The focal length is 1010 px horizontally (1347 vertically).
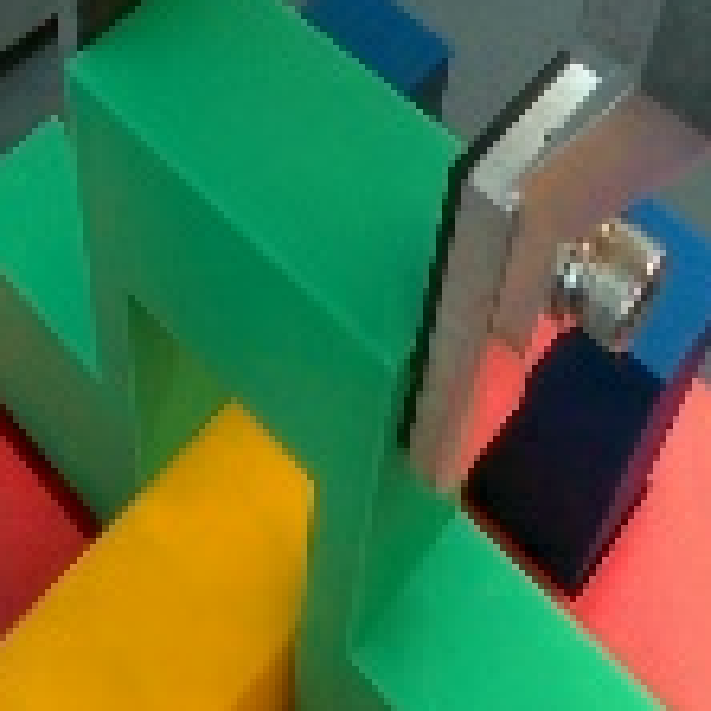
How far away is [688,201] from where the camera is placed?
0.382 meters

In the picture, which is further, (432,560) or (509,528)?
(509,528)

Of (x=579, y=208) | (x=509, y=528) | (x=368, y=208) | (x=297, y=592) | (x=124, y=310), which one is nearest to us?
(x=579, y=208)

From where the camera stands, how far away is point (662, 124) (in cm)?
10.1

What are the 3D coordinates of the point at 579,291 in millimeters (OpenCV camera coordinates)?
(23, -5, 112)

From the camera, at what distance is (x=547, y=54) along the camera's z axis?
0.415m

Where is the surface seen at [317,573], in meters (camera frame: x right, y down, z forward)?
(-0.006, 0.026, 0.160)

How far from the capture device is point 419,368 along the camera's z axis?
12.7cm

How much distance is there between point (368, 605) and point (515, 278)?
6.3 cm

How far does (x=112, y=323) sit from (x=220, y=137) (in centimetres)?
4.3

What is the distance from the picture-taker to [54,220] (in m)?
0.206

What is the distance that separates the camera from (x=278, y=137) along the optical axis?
142 millimetres

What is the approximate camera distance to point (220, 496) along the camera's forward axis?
196 millimetres

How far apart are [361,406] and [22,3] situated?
0.966 feet

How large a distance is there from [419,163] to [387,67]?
0.084m

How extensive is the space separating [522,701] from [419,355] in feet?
0.199

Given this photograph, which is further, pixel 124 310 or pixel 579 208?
pixel 124 310

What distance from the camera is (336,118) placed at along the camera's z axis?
0.146 meters

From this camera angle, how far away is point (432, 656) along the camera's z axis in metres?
0.168

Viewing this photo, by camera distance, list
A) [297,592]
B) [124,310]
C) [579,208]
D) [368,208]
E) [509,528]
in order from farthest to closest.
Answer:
[509,528] → [297,592] → [124,310] → [368,208] → [579,208]

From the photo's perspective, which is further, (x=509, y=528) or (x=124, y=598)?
(x=509, y=528)

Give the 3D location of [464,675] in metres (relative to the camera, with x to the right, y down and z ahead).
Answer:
(0.018, 0.040, 0.167)

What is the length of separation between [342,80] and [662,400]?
8.3 cm
